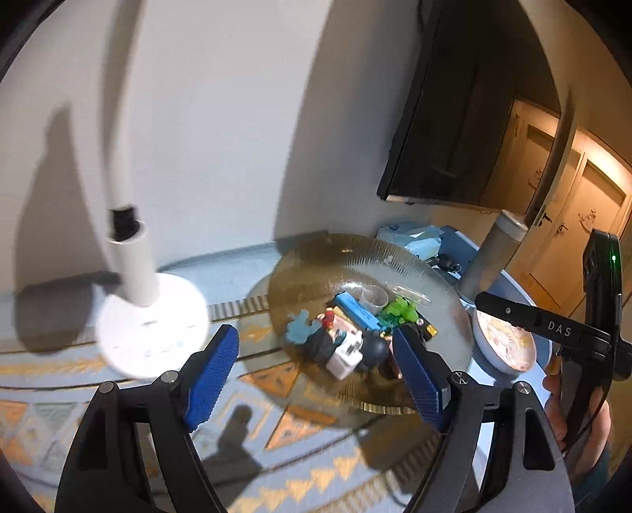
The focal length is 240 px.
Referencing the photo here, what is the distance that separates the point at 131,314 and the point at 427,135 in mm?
430

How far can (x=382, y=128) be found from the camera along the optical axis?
0.336 meters

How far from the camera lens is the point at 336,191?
38.2 centimetres

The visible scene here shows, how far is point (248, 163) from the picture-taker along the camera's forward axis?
0.937 ft

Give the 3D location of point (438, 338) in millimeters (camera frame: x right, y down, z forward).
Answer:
(178, 106, 301)

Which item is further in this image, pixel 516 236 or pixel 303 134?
pixel 516 236

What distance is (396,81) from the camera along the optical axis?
0.282m

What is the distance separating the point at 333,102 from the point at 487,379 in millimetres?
479

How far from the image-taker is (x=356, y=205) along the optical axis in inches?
16.61

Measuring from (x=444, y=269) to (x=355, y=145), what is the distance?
0.352 metres

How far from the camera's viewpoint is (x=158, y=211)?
0.865ft

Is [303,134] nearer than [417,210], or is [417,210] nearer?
[303,134]

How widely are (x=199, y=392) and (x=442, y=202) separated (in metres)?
0.405

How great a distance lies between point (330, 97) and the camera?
0.269 metres

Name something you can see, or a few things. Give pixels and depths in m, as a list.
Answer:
- dish (316, 260): 0.339 m

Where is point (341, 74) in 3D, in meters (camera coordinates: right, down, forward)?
(0.038, -0.251, 0.249)

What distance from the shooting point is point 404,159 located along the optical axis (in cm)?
26.2

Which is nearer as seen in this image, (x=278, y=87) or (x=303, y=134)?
(x=278, y=87)
